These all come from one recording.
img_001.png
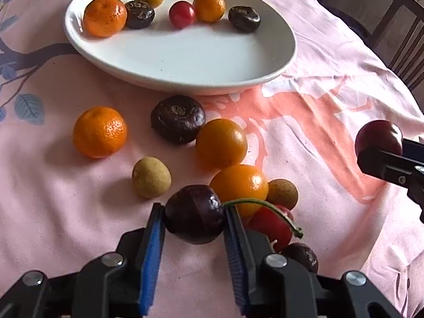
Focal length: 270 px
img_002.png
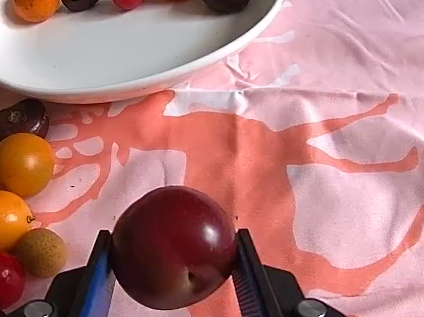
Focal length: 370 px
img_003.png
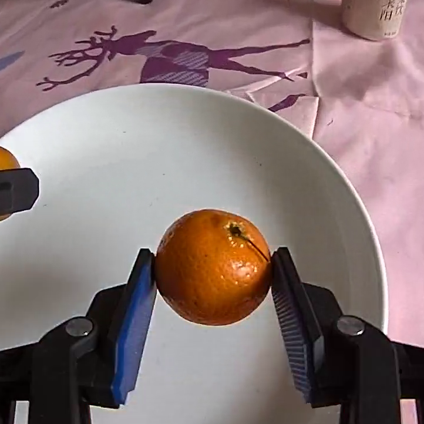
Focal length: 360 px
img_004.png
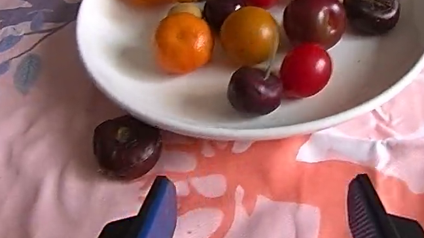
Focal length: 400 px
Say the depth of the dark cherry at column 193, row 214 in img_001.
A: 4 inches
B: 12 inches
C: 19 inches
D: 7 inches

A

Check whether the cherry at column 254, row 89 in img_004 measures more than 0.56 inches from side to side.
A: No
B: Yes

B

